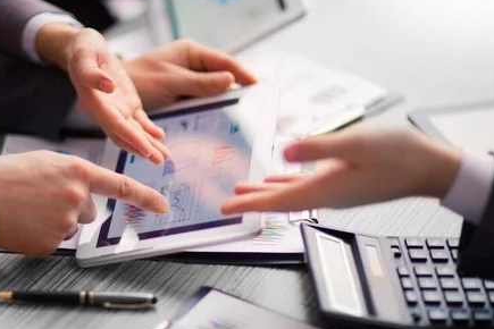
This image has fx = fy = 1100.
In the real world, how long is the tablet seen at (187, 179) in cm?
23.0 cm.

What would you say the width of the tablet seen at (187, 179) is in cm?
13.8 cm.

